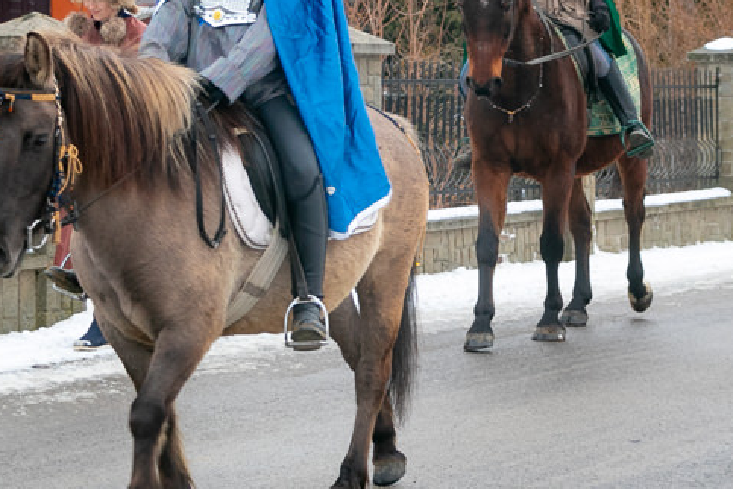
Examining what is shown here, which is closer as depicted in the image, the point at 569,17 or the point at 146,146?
the point at 146,146

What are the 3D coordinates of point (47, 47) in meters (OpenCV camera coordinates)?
(-0.93, -0.58, 4.32)

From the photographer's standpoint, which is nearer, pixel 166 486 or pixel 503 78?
pixel 166 486

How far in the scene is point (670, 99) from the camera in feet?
52.4

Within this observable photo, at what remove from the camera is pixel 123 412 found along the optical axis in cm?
749

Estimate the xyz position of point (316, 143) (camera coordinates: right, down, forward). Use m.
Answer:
(-0.18, -0.36, 5.20)

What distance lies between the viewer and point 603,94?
10492 mm

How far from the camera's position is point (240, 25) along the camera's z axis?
5219 mm

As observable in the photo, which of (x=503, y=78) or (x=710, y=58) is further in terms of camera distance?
(x=710, y=58)

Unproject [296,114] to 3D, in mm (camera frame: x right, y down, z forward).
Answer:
(-250, -465, 5232)

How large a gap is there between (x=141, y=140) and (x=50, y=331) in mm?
5562

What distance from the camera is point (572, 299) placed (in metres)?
10.3

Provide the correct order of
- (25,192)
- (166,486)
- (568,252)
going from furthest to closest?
(568,252)
(166,486)
(25,192)

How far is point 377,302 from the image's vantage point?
19.1ft

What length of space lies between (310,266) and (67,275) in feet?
2.76

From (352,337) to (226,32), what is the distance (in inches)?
54.3

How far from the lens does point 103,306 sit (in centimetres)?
486

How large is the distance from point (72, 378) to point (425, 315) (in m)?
3.10

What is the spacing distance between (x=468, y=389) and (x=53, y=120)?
13.2 feet

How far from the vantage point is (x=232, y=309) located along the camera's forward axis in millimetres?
5172

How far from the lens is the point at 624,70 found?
428 inches

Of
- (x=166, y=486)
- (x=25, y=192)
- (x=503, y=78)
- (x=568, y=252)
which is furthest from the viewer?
(x=568, y=252)

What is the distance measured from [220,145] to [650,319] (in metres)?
6.05
